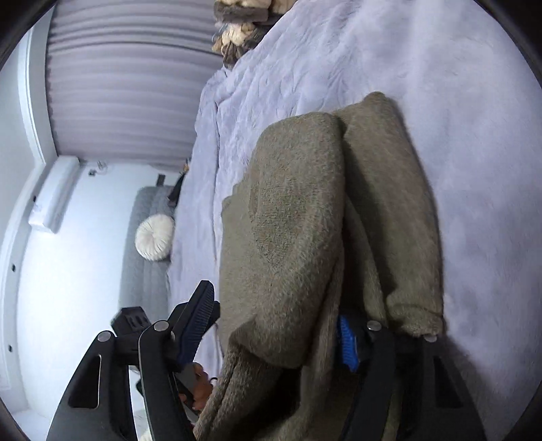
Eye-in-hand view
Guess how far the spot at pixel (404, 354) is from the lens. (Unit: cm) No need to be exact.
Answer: 6 centimetres.
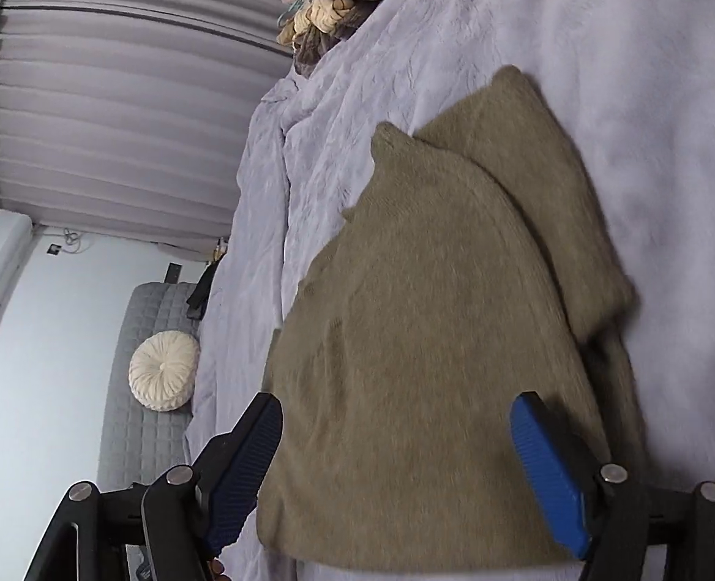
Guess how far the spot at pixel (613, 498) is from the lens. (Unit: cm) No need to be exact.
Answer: 6 centimetres.
